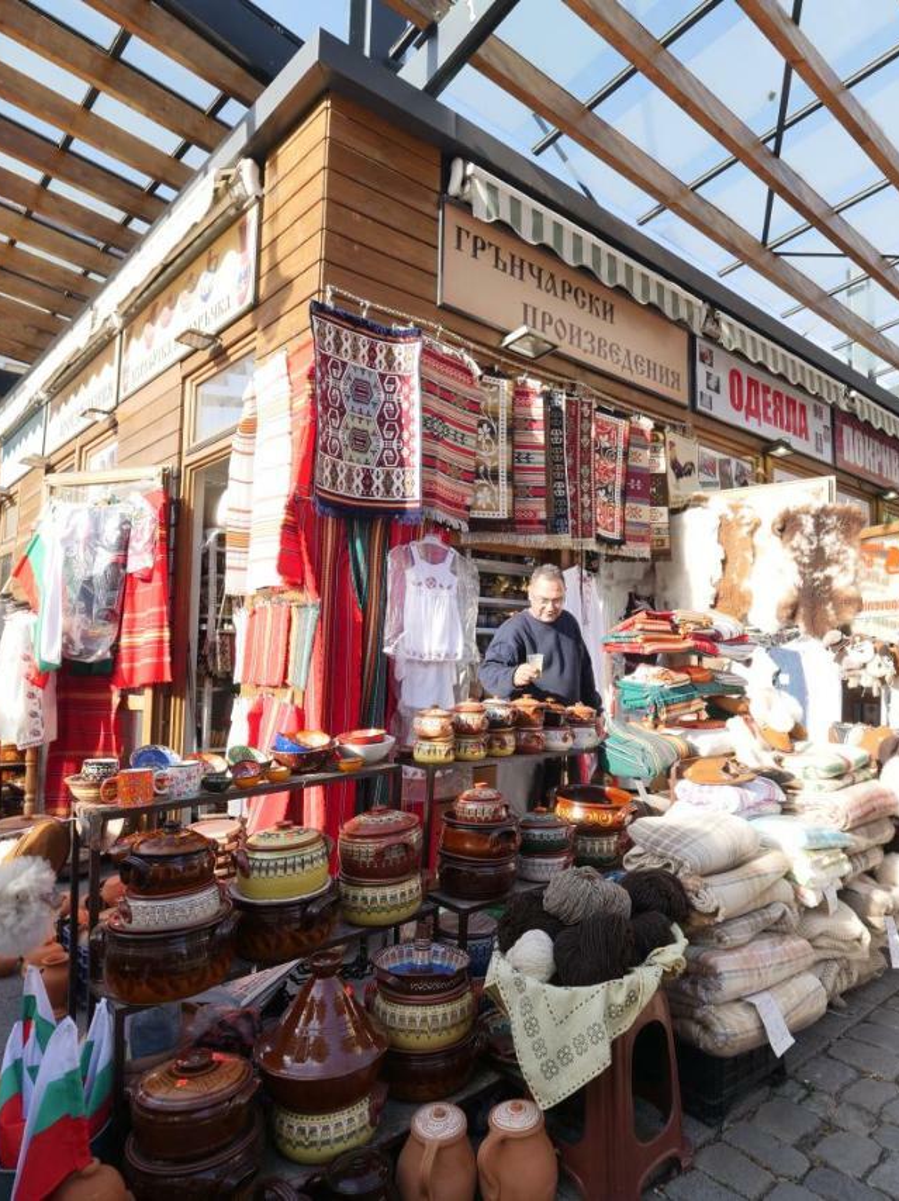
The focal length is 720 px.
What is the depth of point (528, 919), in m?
2.322
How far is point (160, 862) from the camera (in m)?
2.010
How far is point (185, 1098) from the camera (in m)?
1.706
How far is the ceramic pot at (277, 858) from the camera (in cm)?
219.1
